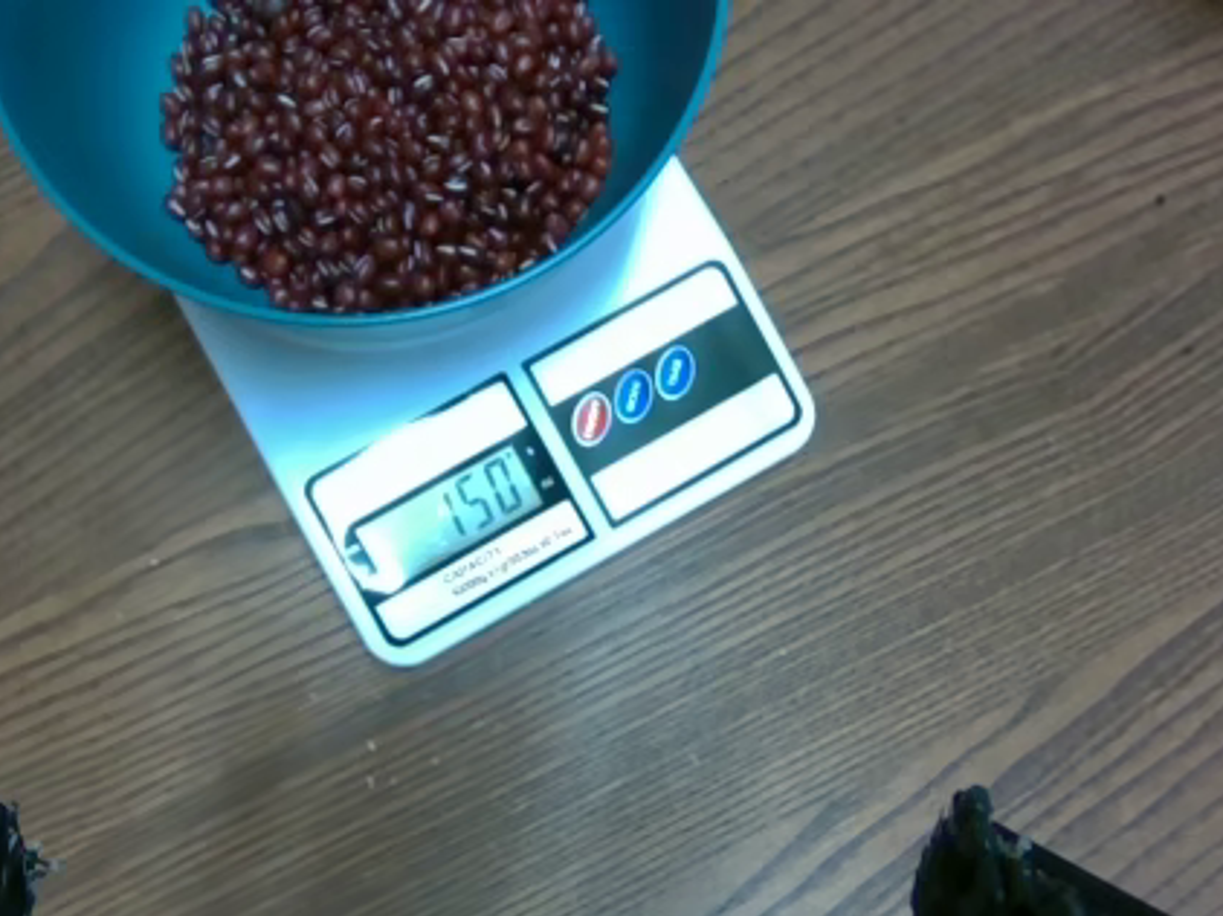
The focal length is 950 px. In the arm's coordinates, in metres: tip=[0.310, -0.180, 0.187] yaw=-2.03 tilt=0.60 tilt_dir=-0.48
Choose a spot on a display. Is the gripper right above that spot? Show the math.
Display: pixel (479, 497)
Where the gripper would land: (475, 723)
Gap right in the picture ≈ 0.001 m
Gap up in the picture ≈ 0.066 m
Picture right, in the arm's axes = (cos(yaw), sin(yaw)) = (cos(-2.03), sin(-2.03)) = (-0.443, -0.896)
Picture up, in the arm's axes = (-sin(yaw), cos(yaw)) = (0.896, -0.443)
Move = gap right · picture right + gap up · picture up = 0.001 · (-0.443, -0.896) + 0.066 · (0.896, -0.443) = (0.059, -0.030) m
Target = tip + move = (0.310, -0.180) + (0.059, -0.030) = (0.369, -0.210) m
Length of the move = √(0.059² + (-0.030)²) = 0.066 m
Lined up (within 0.02 m)? 0.066 ≥ 0.02, so no
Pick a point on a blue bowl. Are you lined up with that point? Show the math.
Blue bowl: pixel (68, 53)
Where the gripper would land: (475, 723)
Gap right in the picture ≈ -0.102 m
Gap up in the picture ≈ 0.165 m
Picture right, in the arm's axes = (cos(yaw), sin(yaw)) = (cos(-2.03), sin(-2.03)) = (-0.443, -0.896)
Picture up, in the arm's axes = (-sin(yaw), cos(yaw)) = (0.896, -0.443)
Move = gap right · picture right + gap up · picture up = -0.102 · (-0.443, -0.896) + 0.165 · (0.896, -0.443) = (0.193, 0.018) m
Target = tip + move = (0.310, -0.180) + (0.193, 0.018) = (0.503, -0.162) m
Length of the move = √(0.193² + 0.018²) = 0.194 m
Lined up (within 0.02 m)? 0.194 ≥ 0.02, so no
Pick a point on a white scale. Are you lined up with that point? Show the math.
White scale: pixel (505, 433)
Where the gripper would land: (475, 723)
Gap right in the picture ≈ 0.008 m
Gap up in the picture ≈ 0.085 m
Picture right, in the arm's axes = (cos(yaw), sin(yaw)) = (cos(-2.03), sin(-2.03)) = (-0.443, -0.896)
Picture up, in the arm's axes = (-sin(yaw), cos(yaw)) = (0.896, -0.443)
Move = gap right · picture right + gap up · picture up = 0.008 · (-0.443, -0.896) + 0.085 · (0.896, -0.443) = (0.073, -0.045) m
Target = tip + move = (0.310, -0.180) + (0.073, -0.045) = (0.383, -0.225) m
Length of the move = √(0.073² + (-0.045)²) = 0.086 m
Lined up (within 0.02 m)? 0.086 ≥ 0.02, so no
